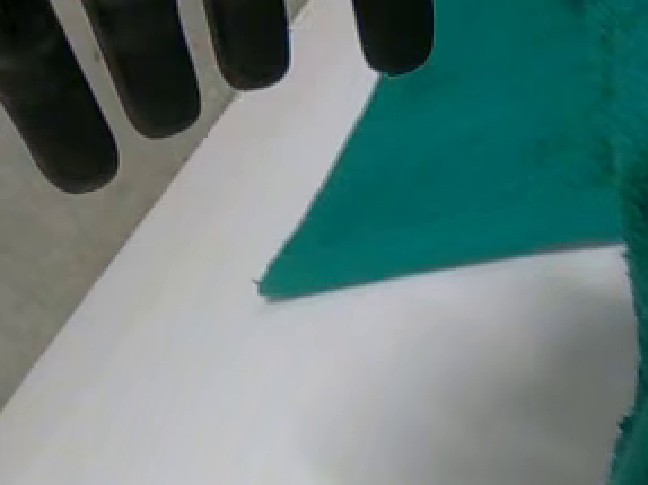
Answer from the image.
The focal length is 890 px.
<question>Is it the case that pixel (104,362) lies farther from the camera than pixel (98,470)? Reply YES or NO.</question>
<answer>YES</answer>
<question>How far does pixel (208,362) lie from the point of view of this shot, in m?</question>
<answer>0.414 m</answer>
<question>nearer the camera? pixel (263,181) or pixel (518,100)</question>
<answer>pixel (518,100)</answer>
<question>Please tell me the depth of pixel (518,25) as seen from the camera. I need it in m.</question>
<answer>0.371 m</answer>
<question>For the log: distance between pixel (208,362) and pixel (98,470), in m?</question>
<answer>0.087 m</answer>
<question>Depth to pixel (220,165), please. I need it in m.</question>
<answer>0.617 m</answer>
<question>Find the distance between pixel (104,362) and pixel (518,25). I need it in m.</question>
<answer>0.321 m</answer>
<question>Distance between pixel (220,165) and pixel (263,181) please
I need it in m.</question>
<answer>0.107 m</answer>
